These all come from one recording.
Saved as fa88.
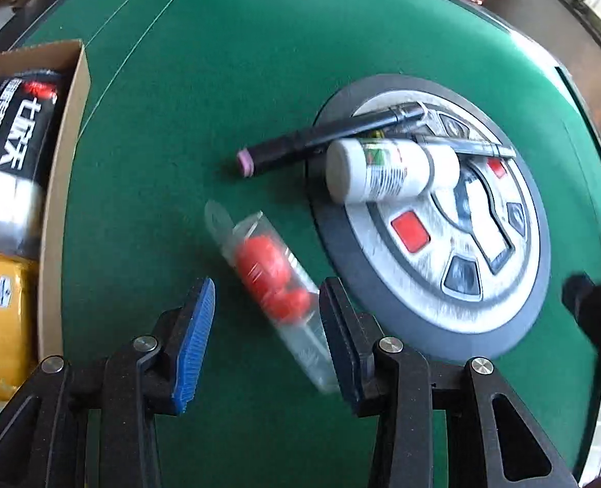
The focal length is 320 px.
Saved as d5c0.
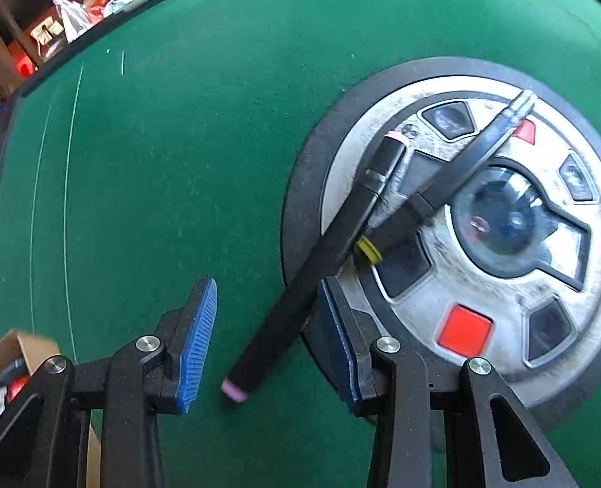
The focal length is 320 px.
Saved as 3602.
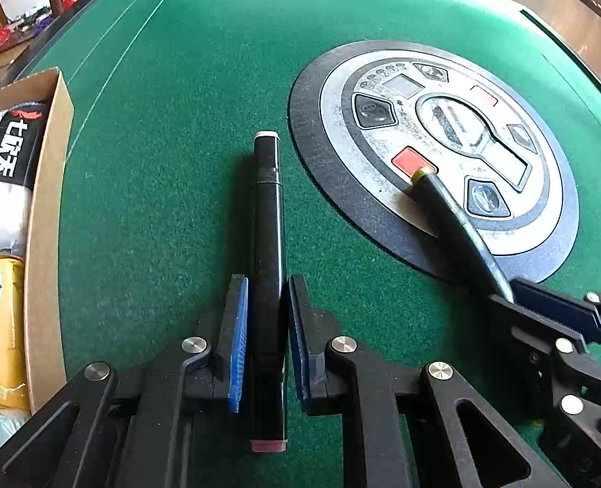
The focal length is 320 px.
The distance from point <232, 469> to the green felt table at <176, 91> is 22.5cm.
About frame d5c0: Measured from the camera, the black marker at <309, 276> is 13.7cm away.
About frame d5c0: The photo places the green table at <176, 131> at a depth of 19.7cm.
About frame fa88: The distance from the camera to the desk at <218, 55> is 20.3cm.
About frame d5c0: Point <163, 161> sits 19.1cm from the camera.
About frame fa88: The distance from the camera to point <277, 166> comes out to 17.6cm.
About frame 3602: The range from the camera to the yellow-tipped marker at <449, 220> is 14.1cm.
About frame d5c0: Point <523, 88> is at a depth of 15.7cm.
